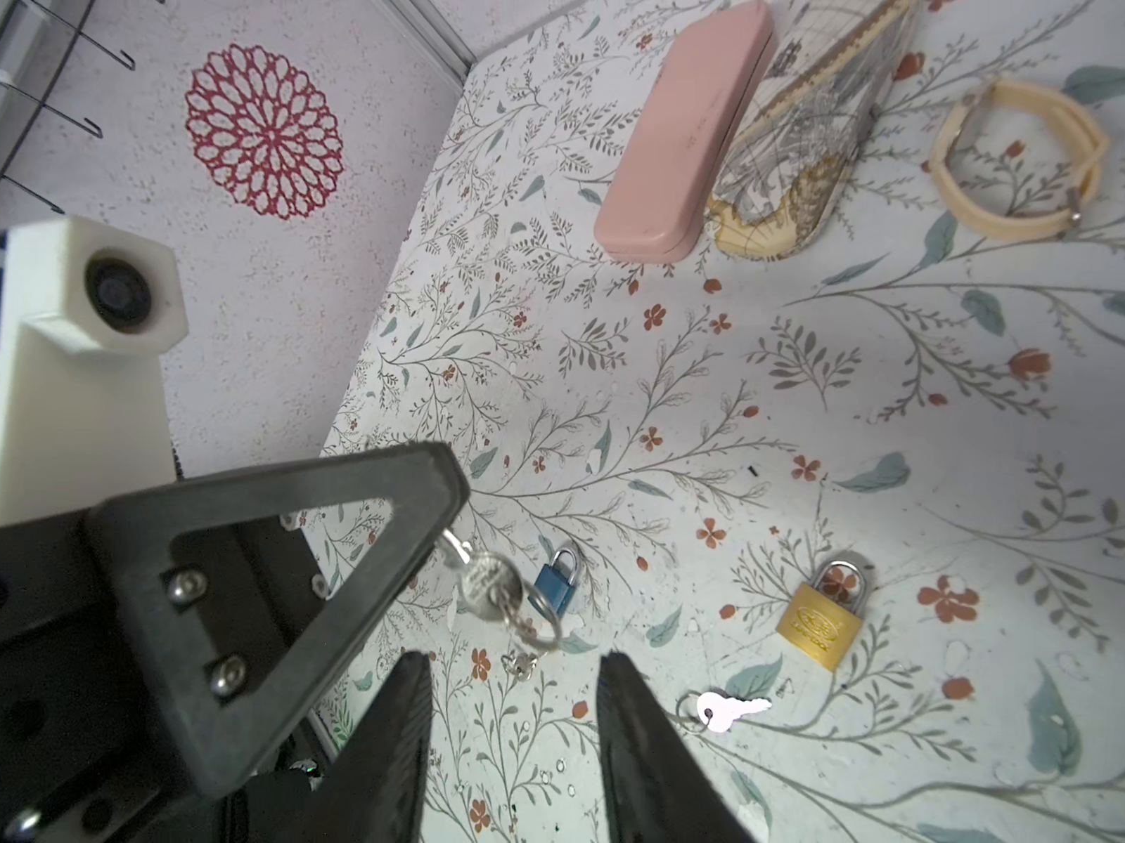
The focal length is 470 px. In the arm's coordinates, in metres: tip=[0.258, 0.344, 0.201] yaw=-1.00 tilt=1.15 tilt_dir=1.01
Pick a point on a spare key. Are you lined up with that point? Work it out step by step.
Spare key: at (732, 710)
Going straight down, the gripper lands at: (786, 682)
Gap right in the picture ≈ -0.027 m
Gap up in the picture ≈ -0.010 m
Picture right, in the arm's axes = (cos(yaw), sin(yaw)) = (cos(-1.00), sin(-1.00)) = (0.540, -0.841)
Picture up, in the arm's axes = (-sin(yaw), cos(yaw)) = (0.841, 0.540)
Move = gap right × picture right + gap up × picture up = -0.027 × (0.540, -0.841) + (-0.010) × (0.841, 0.540) = (-0.023, 0.017) m
Goal = tip + move = (0.258, 0.344) + (-0.023, 0.017) = (0.235, 0.361) m
Distance to move = √((-0.023)² + 0.017²) = 0.029 m
Lined up (within 0.02 m)? 0.029 ≥ 0.02, so no
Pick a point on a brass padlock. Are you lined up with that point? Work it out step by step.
Brass padlock: at (820, 620)
Going straight down, the gripper lands at: (786, 682)
Gap right in the picture ≈ 0.022 m
Gap up in the picture ≈ 0.021 m
Picture right, in the arm's axes = (cos(yaw), sin(yaw)) = (cos(-1.00), sin(-1.00)) = (0.540, -0.841)
Picture up, in the arm's axes = (-sin(yaw), cos(yaw)) = (0.841, 0.540)
Move = gap right × picture right + gap up × picture up = 0.022 × (0.540, -0.841) + 0.021 × (0.841, 0.540) = (0.030, -0.007) m
Goal = tip + move = (0.258, 0.344) + (0.030, -0.007) = (0.288, 0.337) m
Distance to move = √(0.030² + (-0.007)²) = 0.031 m
Lined up (within 0.02 m)? 0.031 ≥ 0.02, so no
